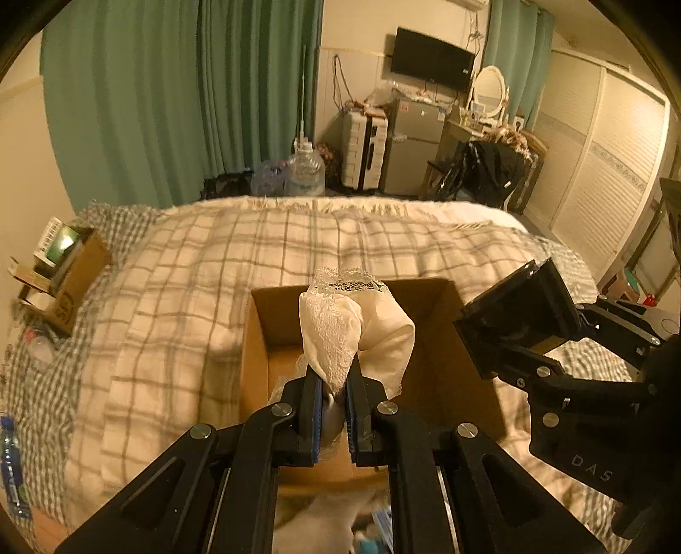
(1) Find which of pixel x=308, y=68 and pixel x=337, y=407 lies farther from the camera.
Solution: Pixel x=308, y=68 is the more distant one.
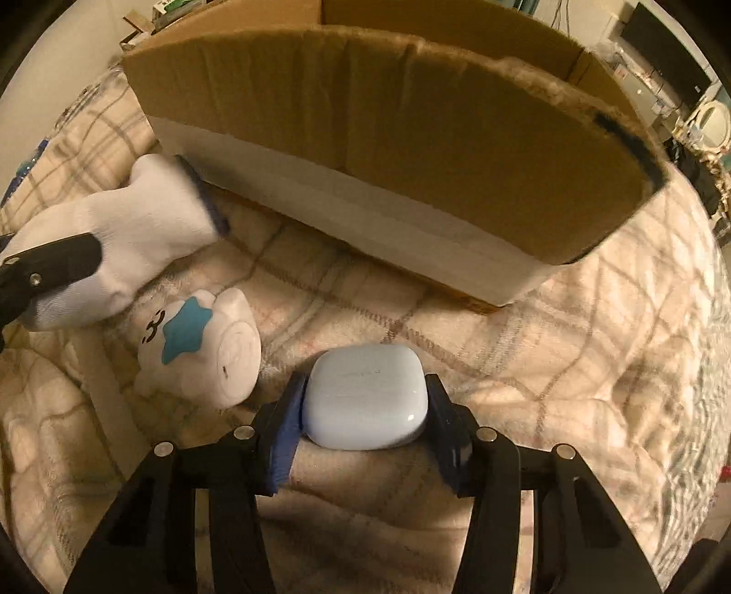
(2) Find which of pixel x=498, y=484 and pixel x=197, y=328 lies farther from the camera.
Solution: Pixel x=197, y=328 is the more distant one.
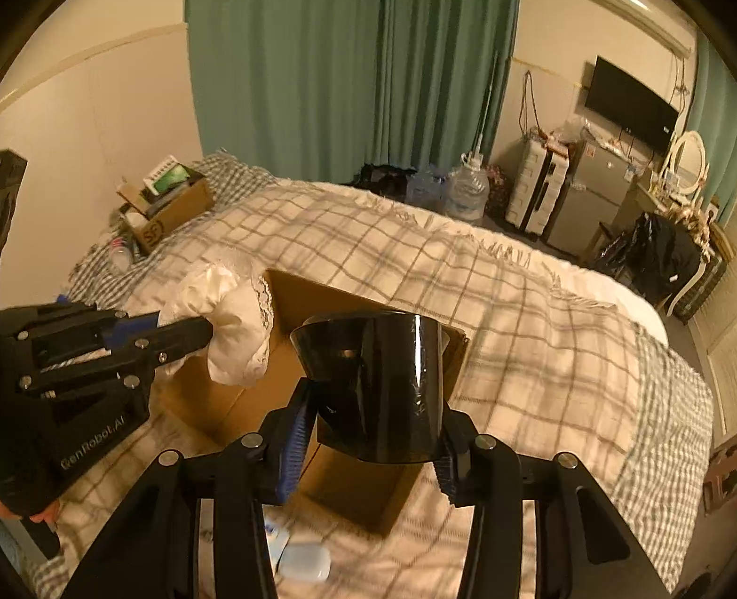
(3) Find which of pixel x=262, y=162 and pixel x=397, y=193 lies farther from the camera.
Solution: Pixel x=397, y=193 is the more distant one.
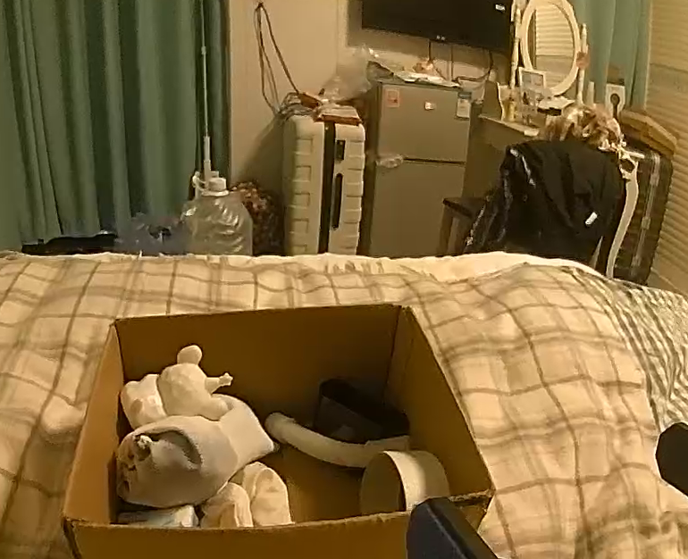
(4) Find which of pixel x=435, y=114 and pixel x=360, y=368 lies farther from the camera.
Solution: Pixel x=435, y=114 is the more distant one.
